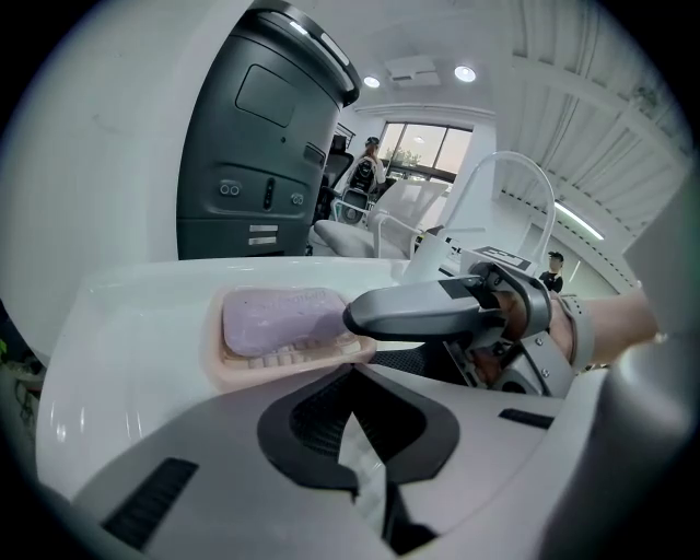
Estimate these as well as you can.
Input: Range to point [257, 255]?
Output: roughly 48.6 cm
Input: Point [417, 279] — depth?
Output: roughly 30.7 cm
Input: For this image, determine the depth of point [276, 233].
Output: roughly 51.1 cm
